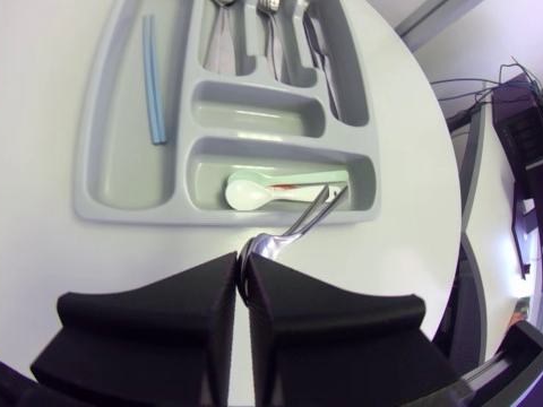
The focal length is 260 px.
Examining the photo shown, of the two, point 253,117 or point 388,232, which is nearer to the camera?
point 253,117

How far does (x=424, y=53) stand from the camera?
660 millimetres

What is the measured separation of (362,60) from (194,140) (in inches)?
8.94

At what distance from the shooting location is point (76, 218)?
179mm

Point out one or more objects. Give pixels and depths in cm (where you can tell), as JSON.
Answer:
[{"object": "organizer", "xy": [126, 158], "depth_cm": 20.2}, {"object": "white spoon", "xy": [253, 195], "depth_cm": 23.4}, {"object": "metal utensil", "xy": [299, 222]}, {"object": "pale blue stick", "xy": [155, 68], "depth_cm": 21.8}]

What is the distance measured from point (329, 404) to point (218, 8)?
0.366 m

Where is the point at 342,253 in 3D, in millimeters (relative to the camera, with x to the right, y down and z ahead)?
(78, 55, 272)

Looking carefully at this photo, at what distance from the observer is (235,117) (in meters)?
0.238

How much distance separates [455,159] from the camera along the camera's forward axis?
0.409 m

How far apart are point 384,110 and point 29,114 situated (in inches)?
17.82

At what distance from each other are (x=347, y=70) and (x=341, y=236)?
0.199m

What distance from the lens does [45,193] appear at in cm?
16.8

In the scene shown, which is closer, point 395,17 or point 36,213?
point 36,213

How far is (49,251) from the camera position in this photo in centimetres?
16.4

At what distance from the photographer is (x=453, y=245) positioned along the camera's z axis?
0.366 meters

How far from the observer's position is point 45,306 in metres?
0.153

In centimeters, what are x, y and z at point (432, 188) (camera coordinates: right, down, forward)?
(26.2, -2.1, 35.8)

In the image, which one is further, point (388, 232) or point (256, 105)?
point (388, 232)
